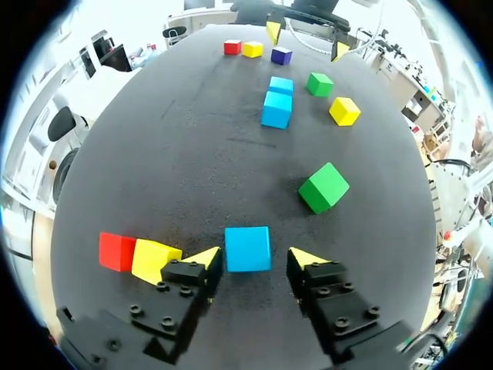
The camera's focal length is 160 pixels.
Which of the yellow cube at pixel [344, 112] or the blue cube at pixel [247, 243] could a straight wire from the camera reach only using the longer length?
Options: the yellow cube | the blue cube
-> the yellow cube
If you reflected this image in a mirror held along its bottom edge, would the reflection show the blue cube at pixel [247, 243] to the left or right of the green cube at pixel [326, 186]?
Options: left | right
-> left
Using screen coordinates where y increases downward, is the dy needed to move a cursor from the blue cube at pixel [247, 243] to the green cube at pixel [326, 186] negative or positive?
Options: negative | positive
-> negative
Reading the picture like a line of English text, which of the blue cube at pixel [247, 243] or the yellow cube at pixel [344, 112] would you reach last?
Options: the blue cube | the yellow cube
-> the yellow cube
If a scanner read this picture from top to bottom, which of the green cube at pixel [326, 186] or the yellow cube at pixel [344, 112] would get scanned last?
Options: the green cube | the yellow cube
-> the green cube
